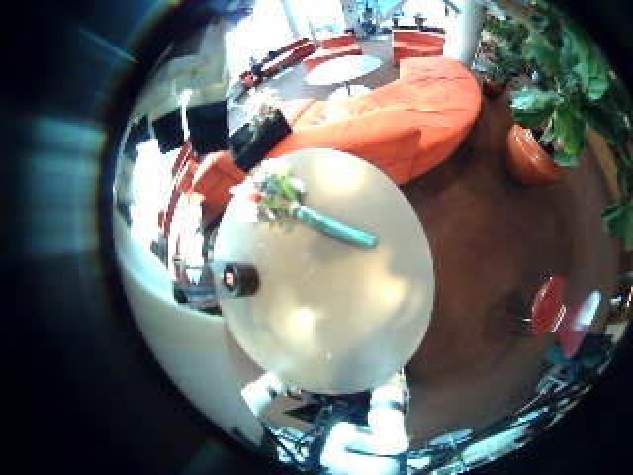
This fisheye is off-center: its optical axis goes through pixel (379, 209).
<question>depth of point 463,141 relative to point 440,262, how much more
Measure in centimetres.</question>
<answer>31.7 cm</answer>
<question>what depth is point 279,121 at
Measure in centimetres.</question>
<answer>66.7 cm</answer>
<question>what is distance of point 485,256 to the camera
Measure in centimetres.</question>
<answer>104.5 cm</answer>
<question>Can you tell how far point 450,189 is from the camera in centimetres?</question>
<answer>124.3 cm</answer>
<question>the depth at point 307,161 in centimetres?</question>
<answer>50.8 cm</answer>
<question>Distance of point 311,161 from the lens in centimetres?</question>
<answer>50.6 cm</answer>
